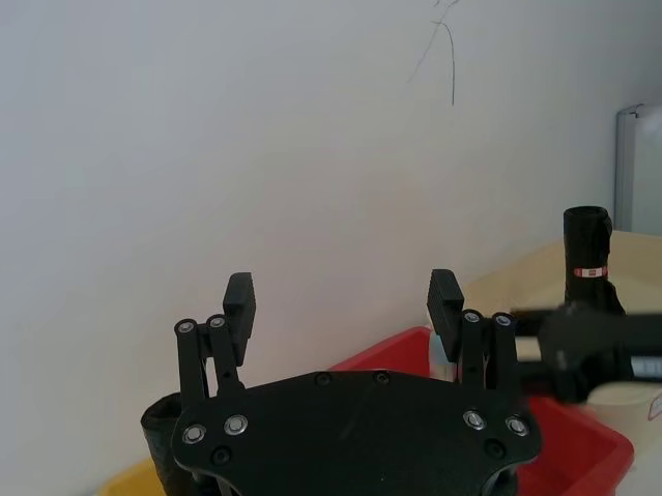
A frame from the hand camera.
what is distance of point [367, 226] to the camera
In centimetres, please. About 54.8 centimetres.
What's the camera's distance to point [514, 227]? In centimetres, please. It's about 70.0 centimetres away.
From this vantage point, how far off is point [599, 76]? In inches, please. The depth is 28.2 inches.
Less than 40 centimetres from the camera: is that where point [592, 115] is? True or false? False.
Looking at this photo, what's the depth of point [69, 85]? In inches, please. Estimated at 13.2 inches.
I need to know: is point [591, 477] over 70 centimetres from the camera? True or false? False.
